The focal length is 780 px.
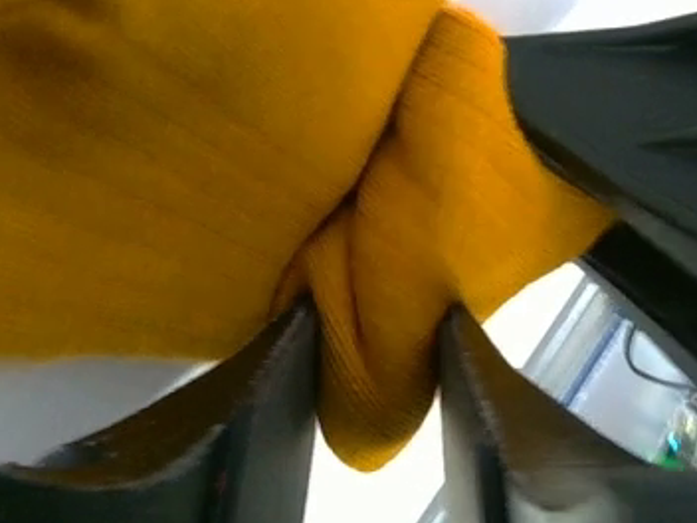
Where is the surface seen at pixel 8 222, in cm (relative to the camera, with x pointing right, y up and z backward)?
(-4.2, 0.5, -9.9)

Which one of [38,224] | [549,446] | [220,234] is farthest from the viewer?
[220,234]

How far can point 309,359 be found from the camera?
0.128 meters

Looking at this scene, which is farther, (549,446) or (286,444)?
(286,444)

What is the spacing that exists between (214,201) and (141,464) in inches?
2.21

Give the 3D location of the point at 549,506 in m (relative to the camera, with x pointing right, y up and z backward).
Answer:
(0.011, -0.014, -0.043)

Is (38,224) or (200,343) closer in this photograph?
(38,224)

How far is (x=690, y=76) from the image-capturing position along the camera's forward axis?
131 millimetres

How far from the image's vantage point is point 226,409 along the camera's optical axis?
92 mm

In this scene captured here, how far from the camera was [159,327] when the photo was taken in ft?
0.420

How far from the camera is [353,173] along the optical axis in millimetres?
135

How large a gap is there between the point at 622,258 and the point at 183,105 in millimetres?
91

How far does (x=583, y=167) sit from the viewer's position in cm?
12.8

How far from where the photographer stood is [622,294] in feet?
0.493

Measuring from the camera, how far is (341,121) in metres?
0.127

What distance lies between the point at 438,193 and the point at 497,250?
1.5cm

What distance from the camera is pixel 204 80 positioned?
10.9cm

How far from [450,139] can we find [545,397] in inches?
2.06

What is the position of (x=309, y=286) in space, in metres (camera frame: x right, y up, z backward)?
(-0.007, -0.004, -0.142)

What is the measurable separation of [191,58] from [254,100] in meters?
0.013

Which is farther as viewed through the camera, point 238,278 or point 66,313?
point 238,278

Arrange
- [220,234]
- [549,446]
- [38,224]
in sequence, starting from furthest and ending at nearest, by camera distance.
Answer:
[220,234] → [38,224] → [549,446]

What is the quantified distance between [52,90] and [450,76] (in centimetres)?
6.7
